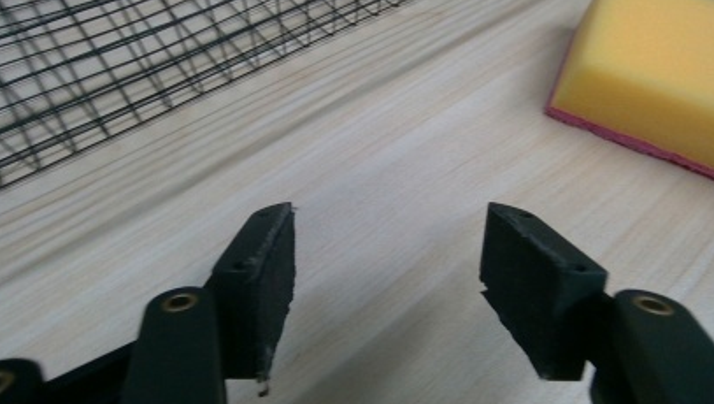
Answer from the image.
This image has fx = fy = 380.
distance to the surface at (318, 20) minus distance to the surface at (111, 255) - 59 mm
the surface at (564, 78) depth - 158 mm
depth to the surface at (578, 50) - 159 mm
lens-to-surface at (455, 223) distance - 141 mm
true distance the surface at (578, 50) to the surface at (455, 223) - 93 mm
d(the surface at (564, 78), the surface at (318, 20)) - 117 mm
